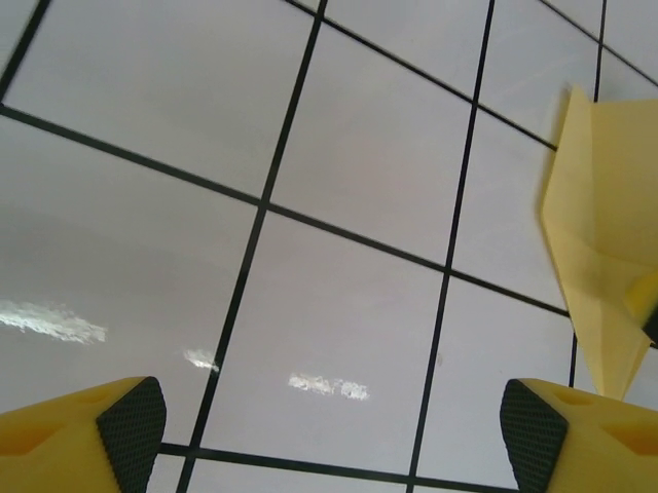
hmm, the paper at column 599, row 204... left of my hand or right?

right

How far ahead of the fingertips, along the gripper's axis, is the paper in inches? Digits only.

7.0

